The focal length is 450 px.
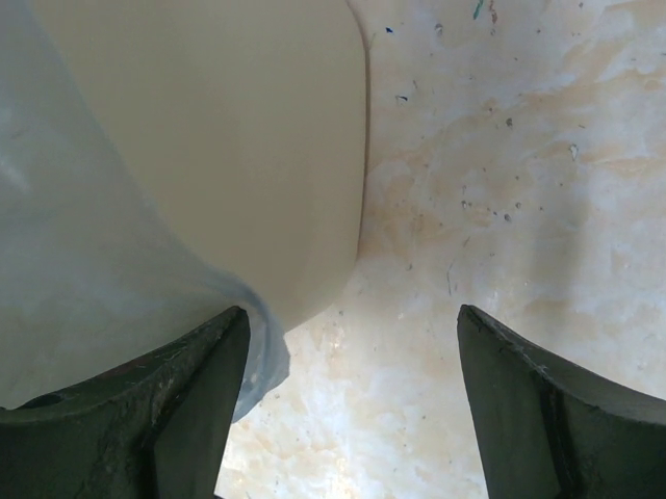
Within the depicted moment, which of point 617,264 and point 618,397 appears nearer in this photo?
point 618,397

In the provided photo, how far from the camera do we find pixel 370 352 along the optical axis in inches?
9.85

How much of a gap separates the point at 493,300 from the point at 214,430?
145 millimetres

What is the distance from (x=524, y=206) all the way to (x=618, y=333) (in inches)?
2.67

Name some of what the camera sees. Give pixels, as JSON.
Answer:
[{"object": "cream wall", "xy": [266, 146]}]

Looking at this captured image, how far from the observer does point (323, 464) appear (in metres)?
0.278

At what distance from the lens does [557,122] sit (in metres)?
0.187

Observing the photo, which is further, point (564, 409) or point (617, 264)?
point (617, 264)

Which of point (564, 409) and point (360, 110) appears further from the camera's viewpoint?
point (360, 110)

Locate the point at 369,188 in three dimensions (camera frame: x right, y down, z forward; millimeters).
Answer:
(20, -32, 237)

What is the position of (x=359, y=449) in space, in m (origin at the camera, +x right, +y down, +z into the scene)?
(0.016, 0.118, 0.263)

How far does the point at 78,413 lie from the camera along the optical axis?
0.066 meters

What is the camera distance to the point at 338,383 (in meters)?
0.264

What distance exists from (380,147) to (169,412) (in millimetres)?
175

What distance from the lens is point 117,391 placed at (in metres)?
0.080

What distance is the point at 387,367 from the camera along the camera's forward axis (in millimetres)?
246

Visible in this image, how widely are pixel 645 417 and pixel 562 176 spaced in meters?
0.151

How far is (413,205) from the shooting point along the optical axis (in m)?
0.226
